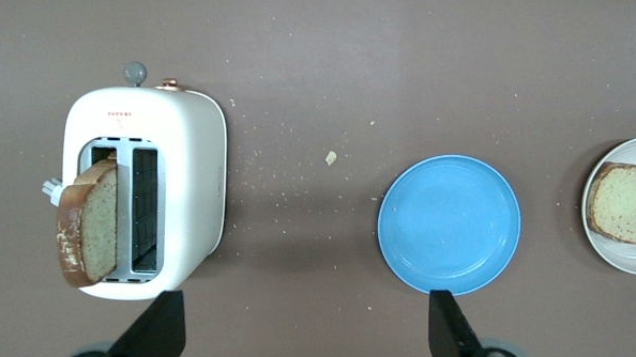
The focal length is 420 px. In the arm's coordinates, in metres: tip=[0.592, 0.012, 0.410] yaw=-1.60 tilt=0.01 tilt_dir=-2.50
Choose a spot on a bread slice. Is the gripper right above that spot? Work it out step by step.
Bread slice: at (87, 212)
Where the gripper would land: (325, 158)
Error right in the picture ≈ -0.206 m
Error up in the picture ≈ -0.015 m
Picture right, in the arm's axes = (cos(yaw), sin(yaw)) = (cos(-1.60), sin(-1.60)) = (-0.029, -1.000)
Picture up, in the arm's axes = (-sin(yaw), cos(yaw)) = (1.000, -0.029)
Move = error right × picture right + error up × picture up = -0.206 × (-0.029, -1.000) + (-0.015) × (1.000, -0.029) = (-0.009, 0.206) m
Goal = tip + move = (0.592, 0.012) + (-0.009, 0.206) = (0.583, 0.218) m
Length of the move = √((-0.009)² + 0.206²) = 0.206 m
Lined up (within 0.02 m)? 0.206 ≥ 0.02, so no
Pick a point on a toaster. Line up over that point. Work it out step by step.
Toaster: at (163, 132)
Where the gripper would land: (325, 158)
Error right in the picture ≈ -0.159 m
Error up in the picture ≈ 0.050 m
Picture right, in the arm's axes = (cos(yaw), sin(yaw)) = (cos(-1.60), sin(-1.60)) = (-0.029, -1.000)
Picture up, in the arm's axes = (-sin(yaw), cos(yaw)) = (1.000, -0.029)
Move = error right × picture right + error up × picture up = -0.159 × (-0.029, -1.000) + 0.050 × (1.000, -0.029) = (0.055, 0.158) m
Goal = tip + move = (0.592, 0.012) + (0.055, 0.158) = (0.647, 0.170) m
Length of the move = √(0.055² + 0.158²) = 0.167 m
Already lined up (within 0.02 m)? 0.167 ≥ 0.02, so no
